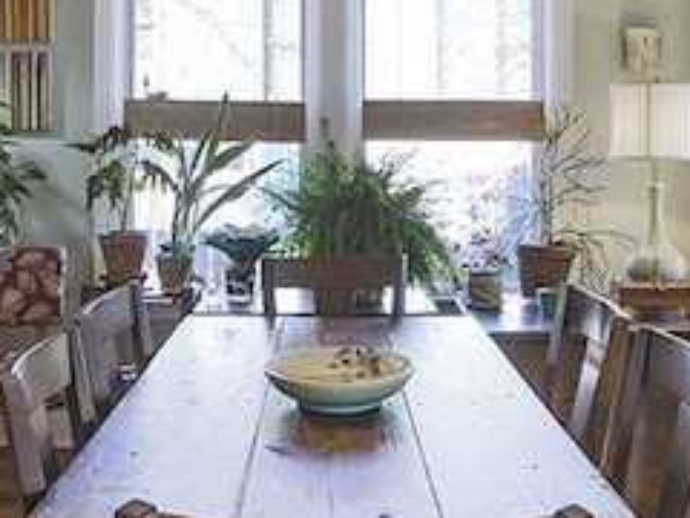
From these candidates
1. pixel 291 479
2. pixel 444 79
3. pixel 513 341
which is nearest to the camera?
pixel 291 479

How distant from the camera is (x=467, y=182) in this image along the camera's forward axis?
4.14m

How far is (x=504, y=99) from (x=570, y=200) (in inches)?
19.3

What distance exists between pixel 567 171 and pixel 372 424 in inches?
99.0

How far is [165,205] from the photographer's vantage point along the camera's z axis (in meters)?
4.17

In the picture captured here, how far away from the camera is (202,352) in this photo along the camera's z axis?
93.3 inches

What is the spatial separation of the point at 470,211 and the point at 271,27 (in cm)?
112

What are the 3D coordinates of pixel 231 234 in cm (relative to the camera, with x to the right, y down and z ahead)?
(-42, -10, 379)

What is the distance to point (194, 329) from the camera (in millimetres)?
2644

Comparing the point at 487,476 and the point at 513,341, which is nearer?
the point at 487,476

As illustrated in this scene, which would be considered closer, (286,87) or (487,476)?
(487,476)

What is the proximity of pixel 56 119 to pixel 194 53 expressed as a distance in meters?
0.63

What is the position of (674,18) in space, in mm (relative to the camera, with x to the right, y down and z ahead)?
(1343, -979, 3967)

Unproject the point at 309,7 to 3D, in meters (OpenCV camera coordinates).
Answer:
(-0.15, -1.03, 4.03)

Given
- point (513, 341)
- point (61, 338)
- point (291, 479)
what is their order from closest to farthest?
point (291, 479)
point (61, 338)
point (513, 341)

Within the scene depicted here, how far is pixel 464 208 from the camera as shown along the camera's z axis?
415cm

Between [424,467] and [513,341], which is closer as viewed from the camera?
[424,467]

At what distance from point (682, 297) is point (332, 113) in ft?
5.04

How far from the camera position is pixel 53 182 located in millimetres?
4172

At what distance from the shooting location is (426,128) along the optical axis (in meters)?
4.06

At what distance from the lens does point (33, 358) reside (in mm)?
1693

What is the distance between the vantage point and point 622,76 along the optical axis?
13.1 feet

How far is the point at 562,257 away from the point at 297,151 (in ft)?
3.81
